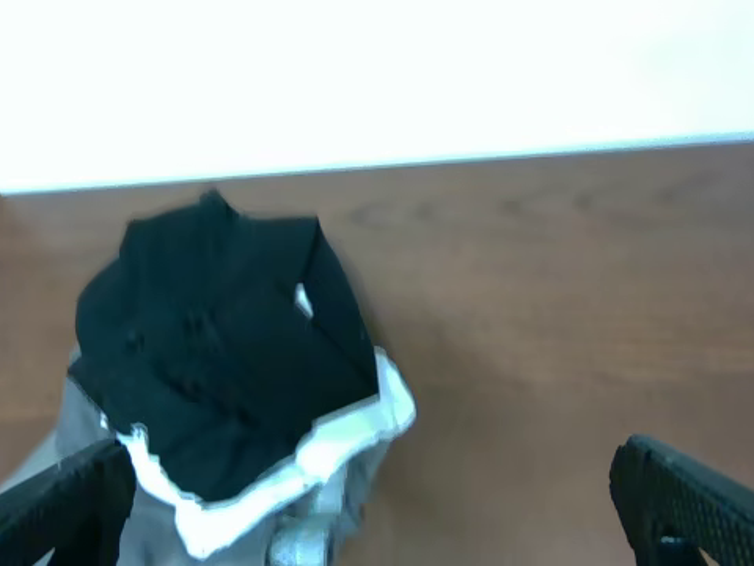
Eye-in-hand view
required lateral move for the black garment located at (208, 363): left
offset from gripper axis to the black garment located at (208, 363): 109 mm left, then 123 mm down
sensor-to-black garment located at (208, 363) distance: 336 mm
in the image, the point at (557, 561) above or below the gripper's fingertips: below
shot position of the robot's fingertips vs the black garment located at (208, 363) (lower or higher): lower
